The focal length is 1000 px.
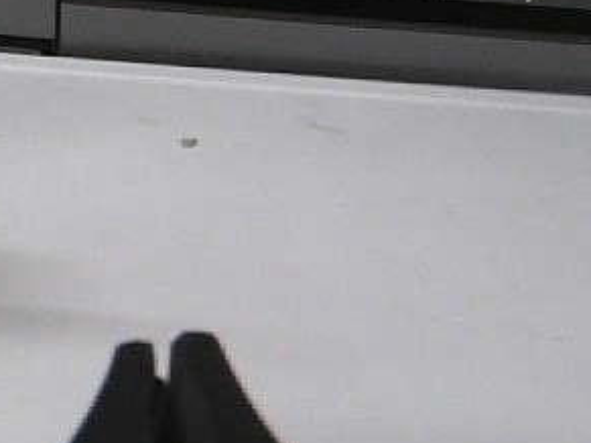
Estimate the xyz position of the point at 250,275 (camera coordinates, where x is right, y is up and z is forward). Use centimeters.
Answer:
(-1.9, -2.2, 42.2)

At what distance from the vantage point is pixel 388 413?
1.200 ft

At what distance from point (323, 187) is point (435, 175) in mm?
61

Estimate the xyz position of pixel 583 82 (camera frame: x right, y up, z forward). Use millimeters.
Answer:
(168, 83, 615)

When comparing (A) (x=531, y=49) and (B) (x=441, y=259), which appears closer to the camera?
(B) (x=441, y=259)

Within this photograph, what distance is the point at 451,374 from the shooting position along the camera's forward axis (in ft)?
1.269

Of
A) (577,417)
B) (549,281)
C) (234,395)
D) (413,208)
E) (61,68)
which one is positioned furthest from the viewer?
(61,68)

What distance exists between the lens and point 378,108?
0.565 metres

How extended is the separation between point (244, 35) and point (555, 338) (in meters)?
0.264

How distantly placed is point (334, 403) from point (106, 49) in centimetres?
30.2

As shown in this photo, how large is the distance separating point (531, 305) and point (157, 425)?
1.150ft

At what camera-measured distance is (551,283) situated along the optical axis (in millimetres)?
446

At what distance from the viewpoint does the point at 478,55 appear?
0.601 meters

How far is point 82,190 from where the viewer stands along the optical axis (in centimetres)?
45.9

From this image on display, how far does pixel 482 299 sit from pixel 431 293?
2.1 cm

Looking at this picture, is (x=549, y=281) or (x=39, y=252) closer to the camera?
(x=39, y=252)

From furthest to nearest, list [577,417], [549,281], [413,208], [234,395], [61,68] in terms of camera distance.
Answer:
[61,68]
[413,208]
[549,281]
[577,417]
[234,395]

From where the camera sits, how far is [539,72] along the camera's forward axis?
0.609m

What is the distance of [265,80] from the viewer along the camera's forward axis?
0.579m

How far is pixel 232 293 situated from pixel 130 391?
306mm

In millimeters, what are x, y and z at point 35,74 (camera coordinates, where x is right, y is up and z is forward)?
(-147, 83, 552)

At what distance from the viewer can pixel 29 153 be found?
0.481 meters

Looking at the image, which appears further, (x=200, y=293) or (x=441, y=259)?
(x=441, y=259)
